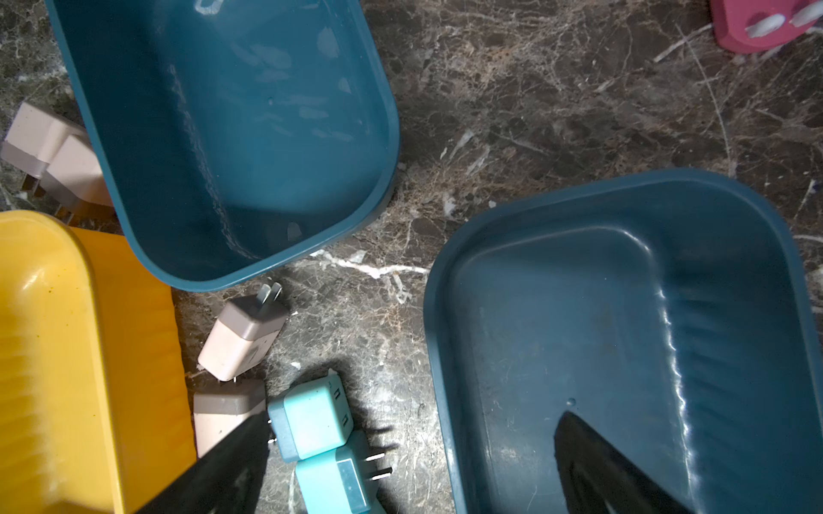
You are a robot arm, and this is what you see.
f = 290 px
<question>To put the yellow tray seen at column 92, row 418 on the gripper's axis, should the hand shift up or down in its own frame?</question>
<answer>To aim directly at the yellow tray seen at column 92, row 418, the end effector must shift, in its own frame, down.</answer>
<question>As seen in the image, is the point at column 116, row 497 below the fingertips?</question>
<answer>Yes.</answer>
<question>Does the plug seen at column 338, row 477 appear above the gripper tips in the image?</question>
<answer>No.</answer>
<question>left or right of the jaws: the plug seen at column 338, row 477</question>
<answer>For the plug seen at column 338, row 477, it's left.</answer>
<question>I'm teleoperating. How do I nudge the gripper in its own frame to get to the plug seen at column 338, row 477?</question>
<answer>The hand-frame displacement from the fingertips to the plug seen at column 338, row 477 is 4.6 centimetres to the left, 11.3 centimetres down and 4.7 centimetres forward.</answer>
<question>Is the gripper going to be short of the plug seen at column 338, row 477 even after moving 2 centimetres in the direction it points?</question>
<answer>yes</answer>
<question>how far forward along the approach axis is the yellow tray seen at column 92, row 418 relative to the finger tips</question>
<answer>Roughly 9.6 centimetres.</answer>
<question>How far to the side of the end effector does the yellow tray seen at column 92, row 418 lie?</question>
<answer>26.4 centimetres to the left to line up with the yellow tray seen at column 92, row 418.</answer>
